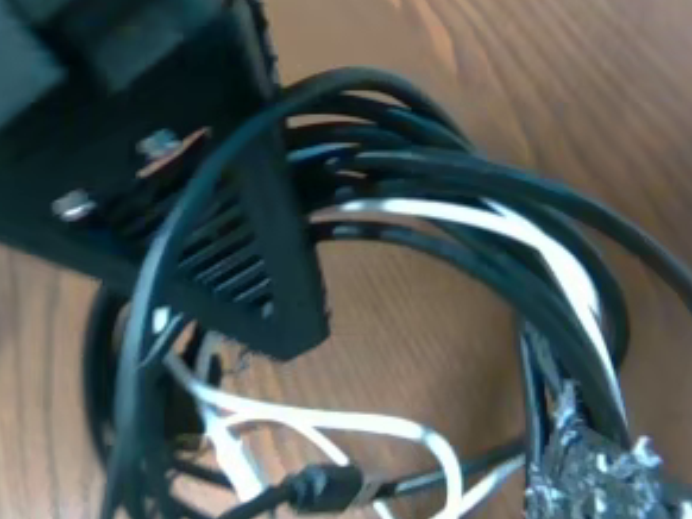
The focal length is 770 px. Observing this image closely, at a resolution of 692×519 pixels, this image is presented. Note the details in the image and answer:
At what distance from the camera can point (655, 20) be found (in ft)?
1.457

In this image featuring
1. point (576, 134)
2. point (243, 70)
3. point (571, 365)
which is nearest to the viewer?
point (243, 70)

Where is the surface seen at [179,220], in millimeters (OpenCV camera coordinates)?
(-31, -7, 139)

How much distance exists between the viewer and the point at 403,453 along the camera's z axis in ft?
1.076

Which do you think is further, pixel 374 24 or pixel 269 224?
pixel 374 24

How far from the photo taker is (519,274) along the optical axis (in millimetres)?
175

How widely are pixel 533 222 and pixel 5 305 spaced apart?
0.964 feet

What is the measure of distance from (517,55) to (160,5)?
356 mm

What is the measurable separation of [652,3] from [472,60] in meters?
0.100

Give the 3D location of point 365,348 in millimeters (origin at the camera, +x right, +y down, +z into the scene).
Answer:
(6, 39, 353)

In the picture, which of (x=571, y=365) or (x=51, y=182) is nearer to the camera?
(x=51, y=182)

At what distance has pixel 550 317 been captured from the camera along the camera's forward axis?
17.4cm

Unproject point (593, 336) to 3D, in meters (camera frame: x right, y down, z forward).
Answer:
(0.049, 0.016, 0.175)

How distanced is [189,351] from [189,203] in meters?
0.057

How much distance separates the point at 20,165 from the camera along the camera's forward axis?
5.17 inches

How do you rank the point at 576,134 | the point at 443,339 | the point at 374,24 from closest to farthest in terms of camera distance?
the point at 443,339 < the point at 576,134 < the point at 374,24

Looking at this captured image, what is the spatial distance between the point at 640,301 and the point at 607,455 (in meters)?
0.284

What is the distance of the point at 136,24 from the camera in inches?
4.31

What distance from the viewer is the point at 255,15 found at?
155mm

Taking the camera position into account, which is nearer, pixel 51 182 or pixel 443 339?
pixel 51 182

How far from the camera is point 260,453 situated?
0.330 metres

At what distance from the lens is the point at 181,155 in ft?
0.475

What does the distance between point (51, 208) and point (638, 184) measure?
0.313m
